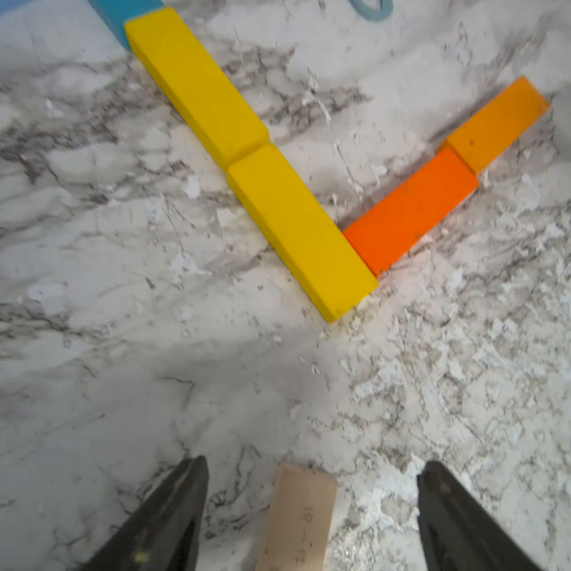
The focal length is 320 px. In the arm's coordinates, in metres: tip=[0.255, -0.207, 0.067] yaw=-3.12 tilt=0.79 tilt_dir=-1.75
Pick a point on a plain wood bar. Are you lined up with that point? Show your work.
Plain wood bar: at (299, 518)
Spot straight below the gripper: (282, 445)
Gap right in the image ≈ 0.006 m
Gap up in the image ≈ -0.026 m
Image right, in the arm's axes = (cos(yaw), sin(yaw)) = (cos(-3.12), sin(-3.12)) = (-1.000, -0.022)
Image up, in the arm's axes = (-sin(yaw), cos(yaw)) = (0.022, -1.000)
Move = gap right × image right + gap up × image up = 0.006 × (-1.000, -0.022) + (-0.026) × (0.022, -1.000) = (-0.007, 0.026) m
Target = tip + move = (0.255, -0.207) + (-0.007, 0.026) = (0.248, -0.181) m
Length of the move = √((-0.007)² + 0.026²) = 0.027 m
Lined up (within 0.02 m)? 0.027 ≥ 0.02, so no
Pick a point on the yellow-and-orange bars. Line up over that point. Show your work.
Yellow-and-orange bars: at (300, 232)
Spot straight below the gripper: (282, 445)
Gap right in the image ≈ 0.004 m
Gap up in the image ≈ 0.093 m
Image right, in the arm's axes = (cos(yaw), sin(yaw)) = (cos(-3.12), sin(-3.12)) = (-1.000, -0.022)
Image up, in the arm's axes = (-sin(yaw), cos(yaw)) = (0.022, -1.000)
Move = gap right × image right + gap up × image up = 0.004 × (-1.000, -0.022) + 0.093 × (0.022, -1.000) = (-0.002, -0.093) m
Target = tip + move = (0.255, -0.207) + (-0.002, -0.093) = (0.253, -0.300) m
Length of the move = √((-0.002)² + (-0.093)²) = 0.093 m
Lined up before moving (within 0.02 m)? 0.093 ≥ 0.02, so no
